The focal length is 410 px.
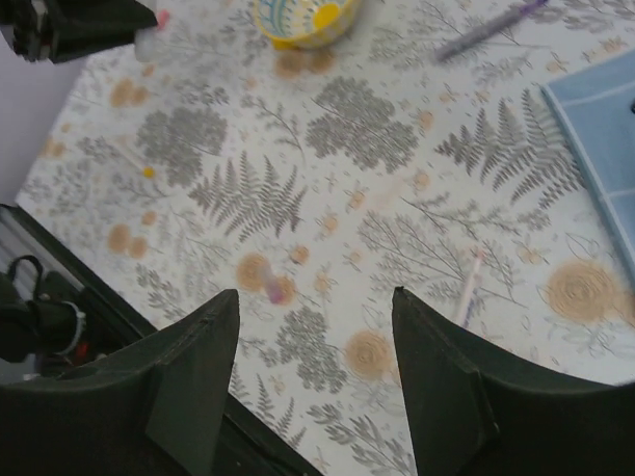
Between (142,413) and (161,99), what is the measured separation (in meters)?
0.55

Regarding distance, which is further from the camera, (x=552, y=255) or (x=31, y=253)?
(x=31, y=253)

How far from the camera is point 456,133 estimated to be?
1.187ft

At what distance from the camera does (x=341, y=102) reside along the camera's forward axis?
42.1 centimetres

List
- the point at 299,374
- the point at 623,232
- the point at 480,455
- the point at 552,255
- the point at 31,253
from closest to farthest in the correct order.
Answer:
1. the point at 480,455
2. the point at 623,232
3. the point at 552,255
4. the point at 299,374
5. the point at 31,253

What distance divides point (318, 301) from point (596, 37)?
1.053ft

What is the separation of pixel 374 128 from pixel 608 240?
0.22 meters

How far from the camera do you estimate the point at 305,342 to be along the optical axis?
1.245ft

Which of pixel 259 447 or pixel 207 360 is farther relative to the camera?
pixel 259 447

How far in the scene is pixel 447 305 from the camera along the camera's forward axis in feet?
1.10

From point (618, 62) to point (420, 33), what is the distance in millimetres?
171

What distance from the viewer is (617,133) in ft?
1.00

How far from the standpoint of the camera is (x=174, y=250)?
0.47 meters

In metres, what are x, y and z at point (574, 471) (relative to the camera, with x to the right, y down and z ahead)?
(0.031, 0.029, 0.049)

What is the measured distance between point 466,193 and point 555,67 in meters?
0.13

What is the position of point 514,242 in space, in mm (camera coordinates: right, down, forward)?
(157, 4, 322)

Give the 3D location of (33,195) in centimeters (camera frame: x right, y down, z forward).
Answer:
(-43.7, -6.5, 62.5)

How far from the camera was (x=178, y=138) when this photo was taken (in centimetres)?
51.3

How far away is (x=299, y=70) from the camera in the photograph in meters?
0.45

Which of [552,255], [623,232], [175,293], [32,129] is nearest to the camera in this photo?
[623,232]

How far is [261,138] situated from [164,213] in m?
0.15

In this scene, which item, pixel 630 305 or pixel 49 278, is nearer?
pixel 630 305

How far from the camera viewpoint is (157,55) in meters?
0.57
